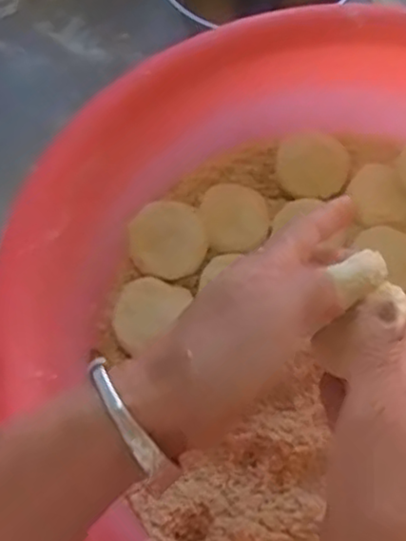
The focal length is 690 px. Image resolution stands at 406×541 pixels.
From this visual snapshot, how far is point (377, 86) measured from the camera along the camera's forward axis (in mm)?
504

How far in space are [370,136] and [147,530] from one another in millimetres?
321

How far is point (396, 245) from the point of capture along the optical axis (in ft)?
1.66

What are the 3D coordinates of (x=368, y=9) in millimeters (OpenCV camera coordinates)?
(117, -184, 462)

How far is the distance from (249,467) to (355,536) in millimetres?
188

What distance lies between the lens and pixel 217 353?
30.5 cm

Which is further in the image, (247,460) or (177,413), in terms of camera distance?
(247,460)

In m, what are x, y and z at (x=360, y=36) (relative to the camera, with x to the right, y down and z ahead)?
(0.114, -0.170, 0.477)

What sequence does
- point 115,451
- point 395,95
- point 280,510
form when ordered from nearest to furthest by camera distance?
point 115,451 → point 280,510 → point 395,95

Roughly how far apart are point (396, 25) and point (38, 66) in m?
0.33

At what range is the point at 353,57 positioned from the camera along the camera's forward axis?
1.611ft

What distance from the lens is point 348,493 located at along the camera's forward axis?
285 mm

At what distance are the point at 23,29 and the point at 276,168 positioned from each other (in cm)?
30.2

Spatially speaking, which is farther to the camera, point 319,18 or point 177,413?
point 319,18

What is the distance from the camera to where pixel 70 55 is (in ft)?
2.08

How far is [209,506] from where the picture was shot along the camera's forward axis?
1.492 ft

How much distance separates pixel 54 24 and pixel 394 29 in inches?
13.63

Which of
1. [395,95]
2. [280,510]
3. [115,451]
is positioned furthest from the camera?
[395,95]

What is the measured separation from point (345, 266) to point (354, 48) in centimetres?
20.2

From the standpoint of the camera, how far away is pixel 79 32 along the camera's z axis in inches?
25.76

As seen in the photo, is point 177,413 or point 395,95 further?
point 395,95

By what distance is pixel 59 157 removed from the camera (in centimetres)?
43.3

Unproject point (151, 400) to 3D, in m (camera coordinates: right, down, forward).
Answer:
(-0.021, 0.055, 0.309)
